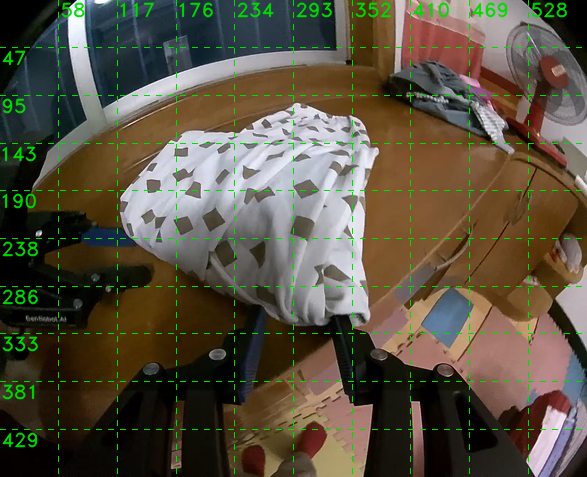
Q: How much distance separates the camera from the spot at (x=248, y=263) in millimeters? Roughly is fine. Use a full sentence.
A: The z-distance from the camera to the spot at (x=248, y=263) is 117 mm.
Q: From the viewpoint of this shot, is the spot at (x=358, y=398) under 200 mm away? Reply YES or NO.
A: YES
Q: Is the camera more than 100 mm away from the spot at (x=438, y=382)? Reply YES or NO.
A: NO
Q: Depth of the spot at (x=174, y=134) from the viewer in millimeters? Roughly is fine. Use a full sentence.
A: Looking through the camera, the spot at (x=174, y=134) is about 284 mm away.
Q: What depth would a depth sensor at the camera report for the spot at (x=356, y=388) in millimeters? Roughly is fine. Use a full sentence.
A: The camera is separated from the spot at (x=356, y=388) by 66 mm.
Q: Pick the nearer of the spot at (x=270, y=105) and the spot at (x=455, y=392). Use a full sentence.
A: Out of the spot at (x=270, y=105) and the spot at (x=455, y=392), closest to the camera is the spot at (x=455, y=392).
